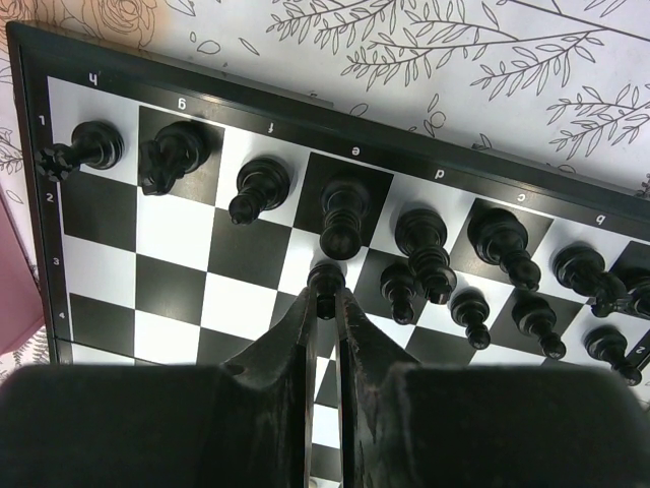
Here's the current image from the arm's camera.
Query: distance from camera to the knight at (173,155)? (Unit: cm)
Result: 13.2 centimetres
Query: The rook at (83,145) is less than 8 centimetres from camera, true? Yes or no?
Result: no
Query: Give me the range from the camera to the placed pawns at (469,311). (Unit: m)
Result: 0.163 metres
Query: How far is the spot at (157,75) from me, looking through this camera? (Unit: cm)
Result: 13.5 centimetres
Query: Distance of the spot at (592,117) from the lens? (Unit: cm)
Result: 14.6 centimetres
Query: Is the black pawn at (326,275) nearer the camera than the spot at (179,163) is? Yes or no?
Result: no
